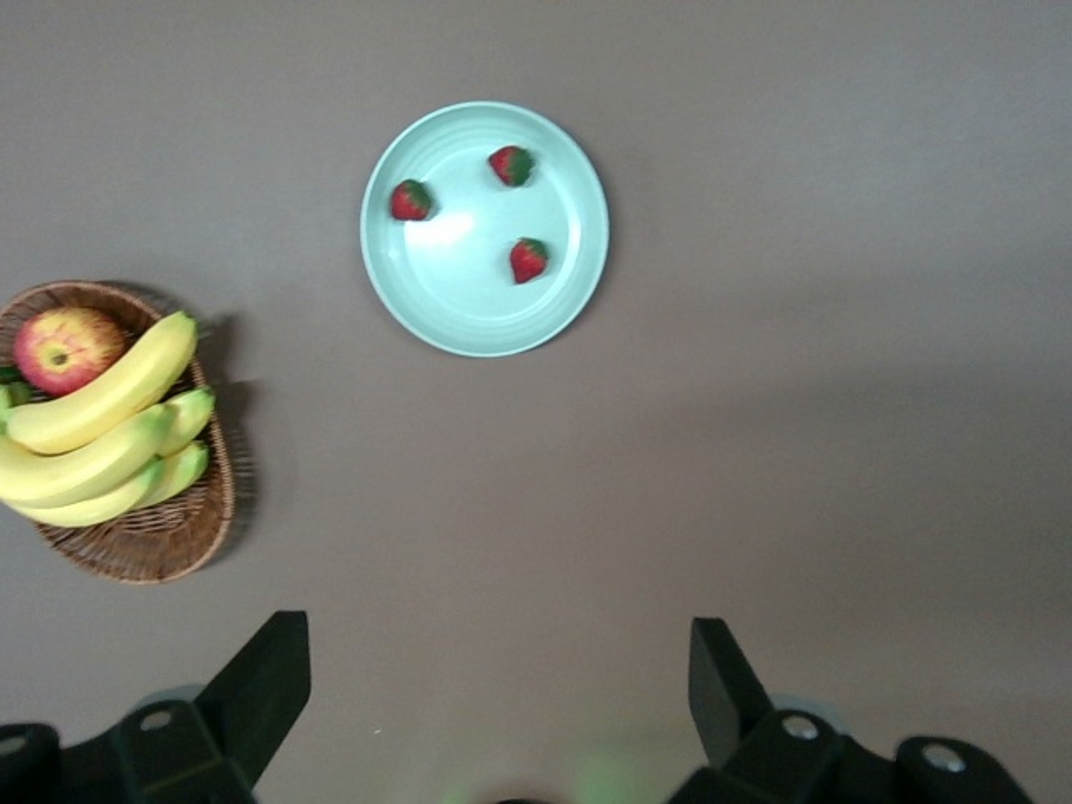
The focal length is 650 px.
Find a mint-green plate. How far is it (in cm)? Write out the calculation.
Pixel: (441, 275)
Endpoints: (484, 103), (484, 355)
Size in the image = 355 - 103 = 252 px
Physical size ≈ 19.8 cm
Depth = focal length * physical size / size in the image = 650 * 19.8 / 252 = 51.1 cm
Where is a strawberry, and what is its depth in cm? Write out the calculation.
Pixel: (511, 163)
Endpoints: (502, 147), (524, 181)
Size in the image = sqrt((524 - 502)^2 + (181 - 147)^2) = 40 px
Physical size ≈ 3.0 cm
Depth = focal length * physical size / size in the image = 650 * 3.0 / 40 = 48.8 cm
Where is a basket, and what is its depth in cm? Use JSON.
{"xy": [151, 545], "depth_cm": 61.2}
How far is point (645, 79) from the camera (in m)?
0.512
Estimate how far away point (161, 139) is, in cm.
53.7
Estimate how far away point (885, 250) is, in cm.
53.5
